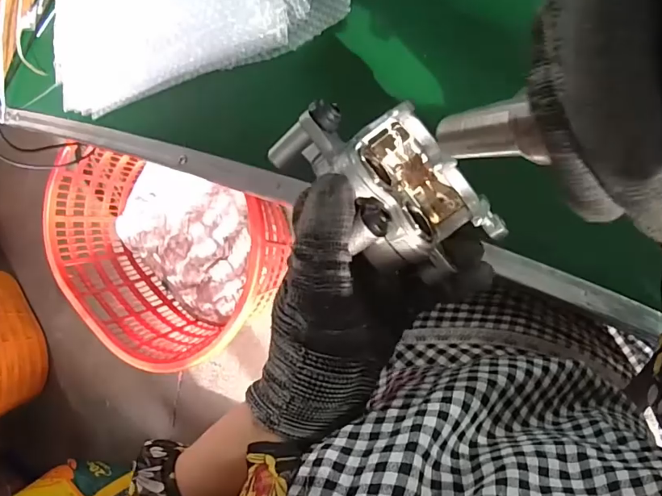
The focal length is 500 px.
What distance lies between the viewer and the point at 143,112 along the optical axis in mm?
412

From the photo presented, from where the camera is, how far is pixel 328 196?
0.718ft

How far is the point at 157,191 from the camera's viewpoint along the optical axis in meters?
1.25

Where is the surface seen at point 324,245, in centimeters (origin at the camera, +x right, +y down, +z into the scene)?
(-0.3, -0.1, 21.3)

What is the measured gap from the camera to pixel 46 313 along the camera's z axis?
151.7 cm

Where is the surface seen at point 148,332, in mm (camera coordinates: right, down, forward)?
(-410, 181, 1053)

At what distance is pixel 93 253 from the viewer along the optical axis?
1149mm

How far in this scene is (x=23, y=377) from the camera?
4.207 ft

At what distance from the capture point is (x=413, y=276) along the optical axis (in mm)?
271

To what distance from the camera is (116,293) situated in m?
1.11

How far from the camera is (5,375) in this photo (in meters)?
1.19
